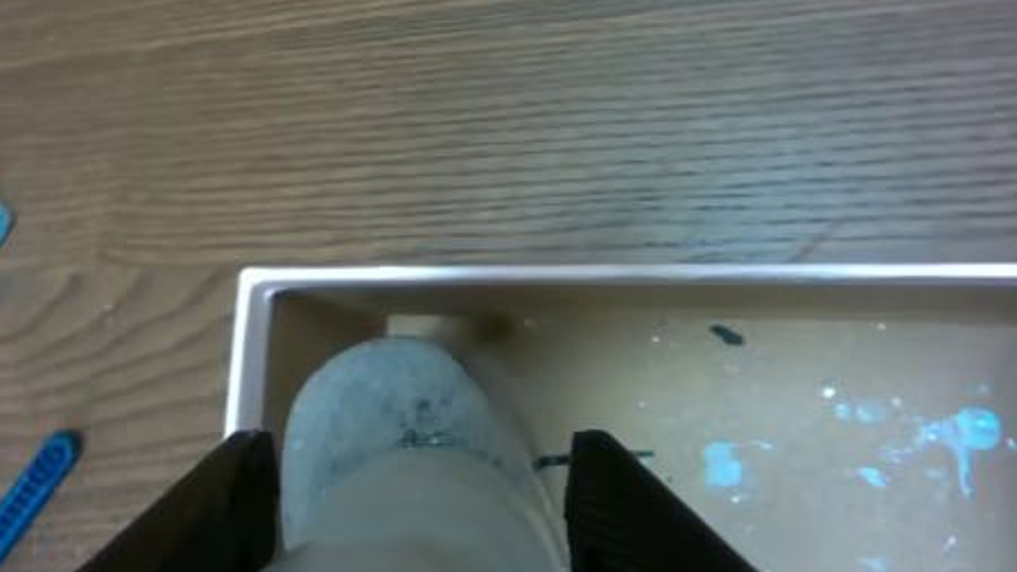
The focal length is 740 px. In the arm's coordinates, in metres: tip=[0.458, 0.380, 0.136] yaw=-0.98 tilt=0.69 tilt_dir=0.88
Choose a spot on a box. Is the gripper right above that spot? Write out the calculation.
Box: at (880, 410)
Spot straight below the gripper: (515, 415)
Error right in the image ≈ 0.103 m
Error up in the image ≈ 0.003 m
Image right, in the arm's axes = (cos(yaw), sin(yaw)) = (cos(-0.98), sin(-0.98)) = (0.557, -0.830)
Image up, in the arm's axes = (-sin(yaw), cos(yaw)) = (0.830, 0.557)
Move = error right × image right + error up × image up = 0.103 × (0.557, -0.830) + 0.003 × (0.830, 0.557) = (0.060, -0.084) m
New position = tip + move = (0.458, 0.380) + (0.060, -0.084) = (0.518, 0.296) m
Distance to move = √(0.060² + (-0.084)²) = 0.103 m
Lined up (within 0.02 m)? 0.103 ≥ 0.02, so no
